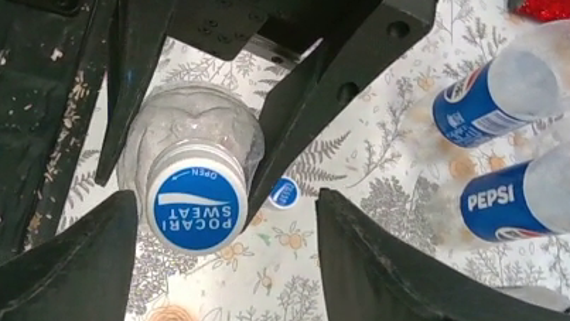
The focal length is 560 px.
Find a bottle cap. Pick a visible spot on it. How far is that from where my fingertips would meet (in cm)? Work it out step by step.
Where the fingertips would meet: pixel (227, 202), depth ≈ 14.9 cm
Bottle cap: pixel (195, 212), depth ≈ 16.0 cm
Forward = object depth - fingertip depth = 16.0 - 14.9 = 1.1 cm
Right of the fingertips ≈ -0.9 cm
Down from the fingertips ≈ 0.4 cm
Total distance = sqrt(forward^2 + right^2 + down^2) = sqrt(1.1^2 + (-0.9)^2 + 0.4^2) = 1.5 cm
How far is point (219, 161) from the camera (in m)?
0.161
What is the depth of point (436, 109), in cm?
46.4
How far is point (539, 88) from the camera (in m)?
0.362
